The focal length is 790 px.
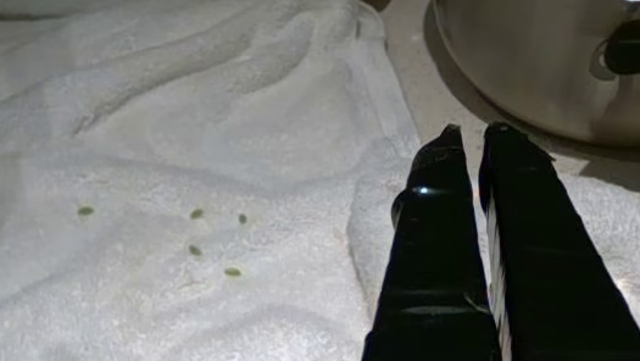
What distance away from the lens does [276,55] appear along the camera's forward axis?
497 mm

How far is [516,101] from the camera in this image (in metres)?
0.429

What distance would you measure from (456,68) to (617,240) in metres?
0.234

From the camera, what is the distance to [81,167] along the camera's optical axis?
0.454 meters

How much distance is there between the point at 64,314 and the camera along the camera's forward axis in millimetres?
387

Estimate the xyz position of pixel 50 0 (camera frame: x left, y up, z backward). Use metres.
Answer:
(0.186, 0.127, -0.590)

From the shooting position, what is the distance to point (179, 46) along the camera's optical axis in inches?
20.13

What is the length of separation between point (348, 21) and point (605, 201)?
25.5cm

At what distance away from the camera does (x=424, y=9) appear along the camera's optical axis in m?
0.540

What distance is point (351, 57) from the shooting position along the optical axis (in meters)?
0.483

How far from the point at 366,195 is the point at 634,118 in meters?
0.145

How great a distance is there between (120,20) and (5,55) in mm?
78

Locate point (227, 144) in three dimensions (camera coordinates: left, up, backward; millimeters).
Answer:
(49, 20, -455)

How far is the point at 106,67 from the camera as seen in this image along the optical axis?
1.663 feet

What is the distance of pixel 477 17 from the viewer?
1.363 feet

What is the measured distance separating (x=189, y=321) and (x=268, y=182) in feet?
0.297

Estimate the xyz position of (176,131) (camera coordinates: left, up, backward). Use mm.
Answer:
(79, 28, -467)

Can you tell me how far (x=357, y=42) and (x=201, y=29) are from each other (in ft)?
0.342
